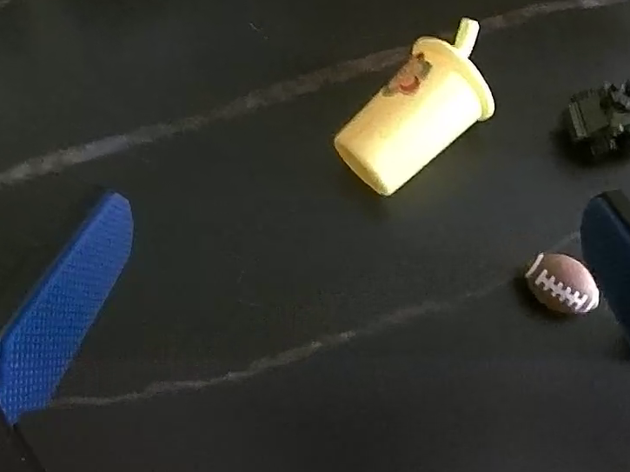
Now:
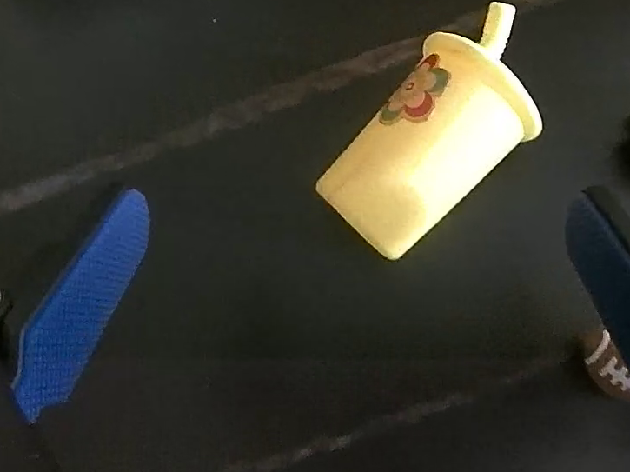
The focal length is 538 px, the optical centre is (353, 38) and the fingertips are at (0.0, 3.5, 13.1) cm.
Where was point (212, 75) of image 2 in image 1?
[249, 65]
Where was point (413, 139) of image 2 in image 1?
[405, 108]
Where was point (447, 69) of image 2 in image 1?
[430, 61]
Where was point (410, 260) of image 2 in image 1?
[399, 196]
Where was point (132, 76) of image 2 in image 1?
[181, 64]
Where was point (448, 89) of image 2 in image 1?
[430, 75]
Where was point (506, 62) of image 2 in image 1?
[472, 60]
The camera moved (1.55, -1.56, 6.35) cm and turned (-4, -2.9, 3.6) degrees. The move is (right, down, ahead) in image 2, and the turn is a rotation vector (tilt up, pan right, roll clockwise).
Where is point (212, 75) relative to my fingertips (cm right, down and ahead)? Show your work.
Match in image 1: (249, 65)
Lens distortion: small
Corrected for the turn = (249, 65) rotated by (4, 2.9, -3.6) degrees = (278, 33)
Disparity in x = 278 - 212 = 66 px
Pixels from centre = 278 - 353 = -75 px
Depth = (focal length × move right - pixels from centre × move ahead) / disparity = (538 × 1.55 - (-75) × 6.35) / 66 = (833.9 - (-476.25)) / 66 = 1310.15 / 66 = 19.9 cm
Right of the camera = (x - centre x) × depth / focal length = (212 - 353) × 19.9 / 538 = -5.2 cm
Down from the camera = (y - centre y) × depth / focal length = (75 - 38) × 19.9 / 538 = 1.4 cm
Offset = (right, down, depth) - fingertips = (-5.2, 1.4, 19.9) - (0.0, 3.5, 13.1) = (-5.2, -2.1, 6.8) cm
Between the fingers? no
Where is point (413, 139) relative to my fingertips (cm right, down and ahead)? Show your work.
Match in image 1: (405, 108)
Lens distortion: small
Corrected for the turn = (405, 108) rotated by (4, 2.9, -3.6) degrees = (435, 66)
Disparity in y = 66 - 139 = -73 px
Pixels from centre = 66 - 38 = 28 px
Depth = (focal length × move down - pixels from centre × move ahead) / disparity = (538 × (-1.56) - 28 × 6.35) / (-73) = (-839.28 - 177.8) / (-73) = -1017.08 / (-73) = 13.9 cm
Right of the camera = (x - centre x) × depth / focal length = (413 - 353) × 13.9 / 538 = 1.6 cm
Down from the camera = (y - centre y) × depth / focal length = (139 - 38) × 13.9 / 538 = 2.6 cm
Offset = (right, down, depth) - fingertips = (1.6, 2.6, 13.9) - (0.0, 3.5, 13.1) = (1.6, -0.9, 0.8) cm
Between the fingers? maybe
